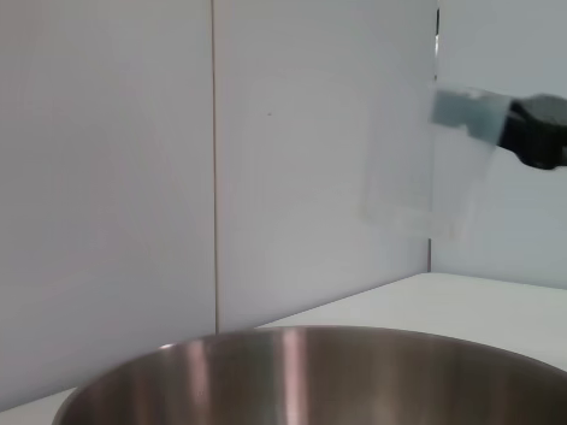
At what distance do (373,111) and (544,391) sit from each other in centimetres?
55.6

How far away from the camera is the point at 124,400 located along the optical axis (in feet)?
1.006

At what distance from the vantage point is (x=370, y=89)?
82.5 cm

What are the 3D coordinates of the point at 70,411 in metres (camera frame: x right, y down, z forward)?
(-0.078, 0.072, 0.265)

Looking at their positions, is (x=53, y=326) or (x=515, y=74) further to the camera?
(x=515, y=74)

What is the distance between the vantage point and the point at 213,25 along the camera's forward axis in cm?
64.1

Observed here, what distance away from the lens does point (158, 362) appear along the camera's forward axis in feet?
1.092

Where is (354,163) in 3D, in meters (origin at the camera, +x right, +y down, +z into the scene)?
(0.079, -0.055, 0.816)

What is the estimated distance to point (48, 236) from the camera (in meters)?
0.534

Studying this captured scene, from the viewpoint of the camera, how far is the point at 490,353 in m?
0.340

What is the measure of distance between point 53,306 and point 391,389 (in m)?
0.288

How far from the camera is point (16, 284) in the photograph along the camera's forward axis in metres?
0.518

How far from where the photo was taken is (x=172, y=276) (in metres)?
0.629

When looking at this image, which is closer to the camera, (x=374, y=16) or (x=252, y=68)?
(x=252, y=68)

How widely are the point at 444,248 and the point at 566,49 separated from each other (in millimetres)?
275

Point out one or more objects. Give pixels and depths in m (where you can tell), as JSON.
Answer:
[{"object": "bowl", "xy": [370, 413], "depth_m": 0.365}, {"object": "cup", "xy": [424, 164]}]

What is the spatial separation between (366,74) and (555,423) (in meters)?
0.568

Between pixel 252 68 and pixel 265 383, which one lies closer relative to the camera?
pixel 265 383
